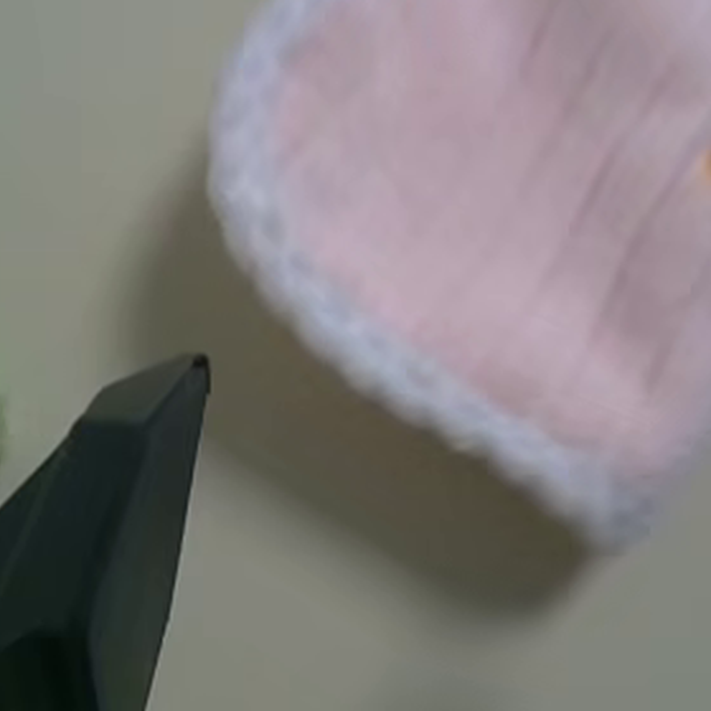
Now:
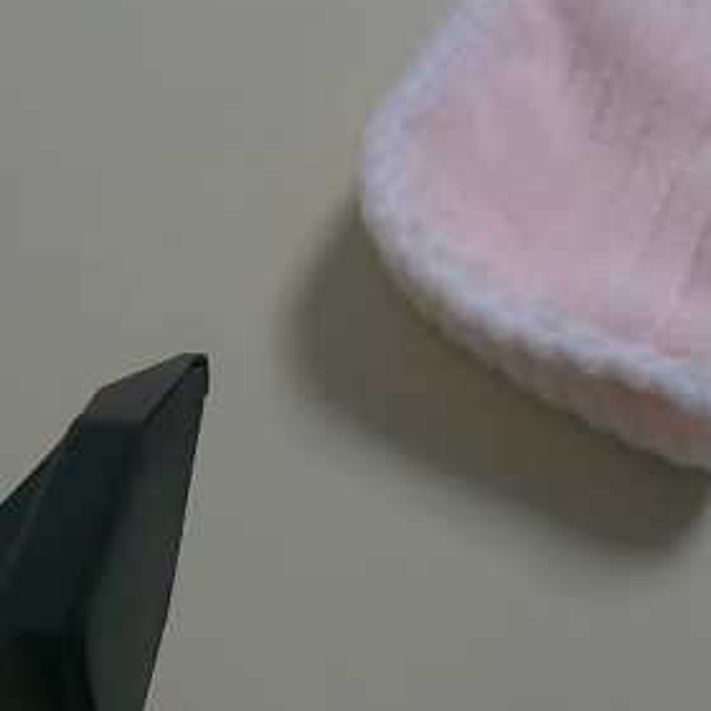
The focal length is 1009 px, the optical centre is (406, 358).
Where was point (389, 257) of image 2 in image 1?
[235, 258]
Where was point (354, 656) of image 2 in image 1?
[165, 706]
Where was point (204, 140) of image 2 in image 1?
[27, 11]
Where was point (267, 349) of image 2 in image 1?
[91, 318]
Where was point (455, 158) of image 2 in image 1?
[339, 106]
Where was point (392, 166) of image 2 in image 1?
[251, 124]
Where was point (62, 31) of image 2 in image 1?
out of view
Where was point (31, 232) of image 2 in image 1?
out of view
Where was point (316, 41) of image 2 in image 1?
out of view
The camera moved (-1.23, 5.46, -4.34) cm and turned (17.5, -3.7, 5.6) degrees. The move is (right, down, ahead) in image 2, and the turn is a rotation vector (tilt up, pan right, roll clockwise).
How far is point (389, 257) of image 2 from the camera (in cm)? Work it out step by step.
In image 1: (235, 258)
Lens distortion: small
Without the rotation = (235, 258) rotated by (-17.5, 3.7, -5.6) degrees = (305, 583)
Shift in y = 583 − 257 = 326 px
Pixels from centre = 583 − 358 = 225 px
Depth = (focal length × move down − pixels from centre × move ahead) / shift = (1009 × 5.46 − 225 × (-4.34)) / 326 = (5509.14 − (-976.5)) / 326 = 6485.64 / 326 = 19.9 cm
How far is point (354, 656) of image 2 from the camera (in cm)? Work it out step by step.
In image 1: (165, 706)
Lens distortion: small
Without the rotation = (165, 706) rotated by (-17.5, 3.7, -5.6) degrees = (254, 1121)
Shift in y = 1121 − 656 = 465 px
Pixels from centre = 1121 − 358 = 763 px
Depth = (focal length × move down − pixels from centre × move ahead) / shift = (1009 × 5.46 − 763 × (-4.34)) / 465 = (5509.14 − (-3311.42)) / 465 = 8820.56 / 465 = 19.0 cm
